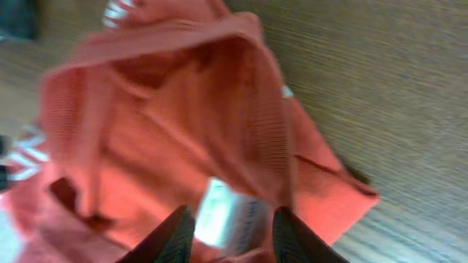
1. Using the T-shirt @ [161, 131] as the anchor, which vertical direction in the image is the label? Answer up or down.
down
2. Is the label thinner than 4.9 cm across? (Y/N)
Y
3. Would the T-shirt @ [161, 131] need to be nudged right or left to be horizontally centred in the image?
right
